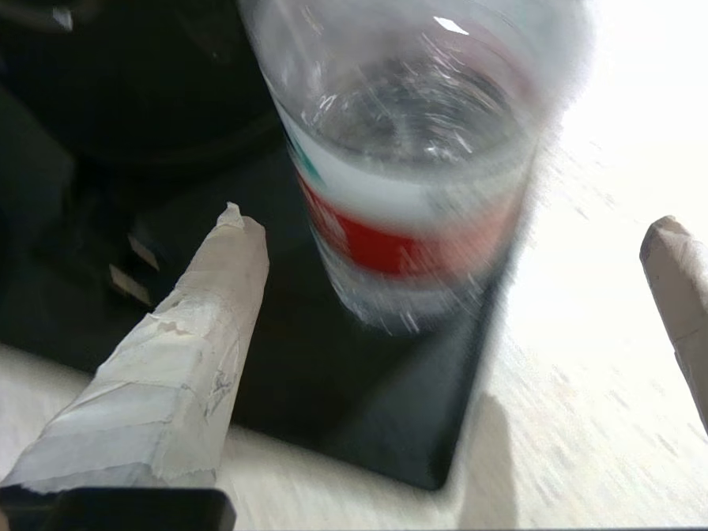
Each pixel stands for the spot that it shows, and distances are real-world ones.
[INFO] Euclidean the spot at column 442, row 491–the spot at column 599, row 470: 56 millimeters
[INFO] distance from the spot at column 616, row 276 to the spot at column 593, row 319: 21 millimeters
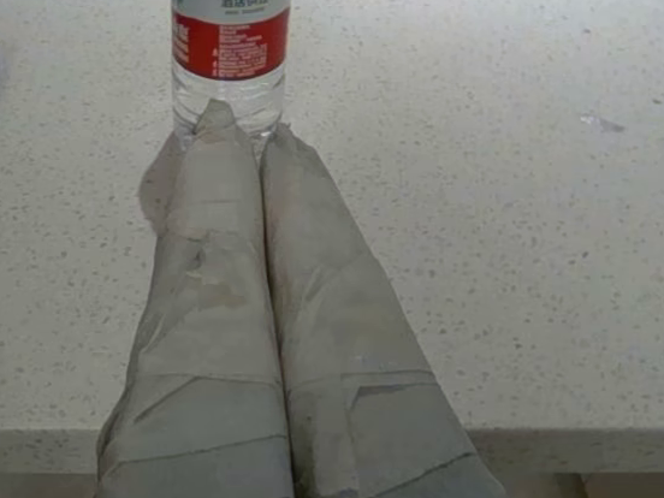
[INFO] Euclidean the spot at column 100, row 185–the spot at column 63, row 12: 195 millimeters
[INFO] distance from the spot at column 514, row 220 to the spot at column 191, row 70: 186 millimeters
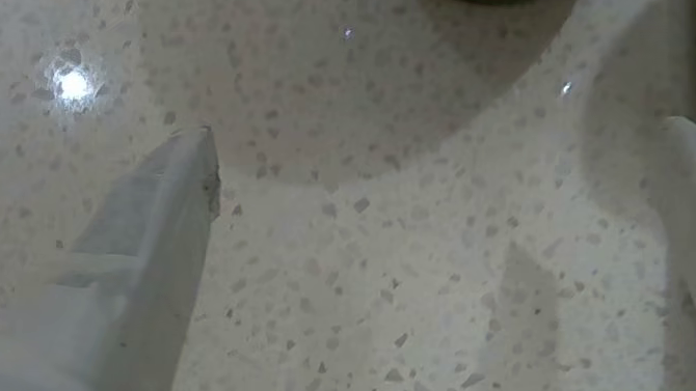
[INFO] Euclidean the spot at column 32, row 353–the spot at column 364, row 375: 87 millimeters
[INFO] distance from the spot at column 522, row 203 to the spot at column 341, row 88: 55 millimeters
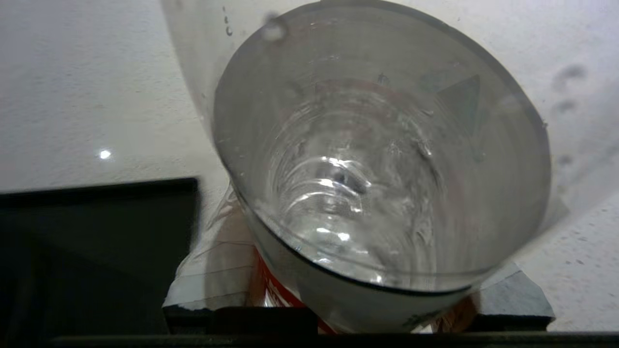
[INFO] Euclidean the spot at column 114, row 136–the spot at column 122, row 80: 73 millimeters
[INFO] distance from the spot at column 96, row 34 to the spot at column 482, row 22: 436 millimeters
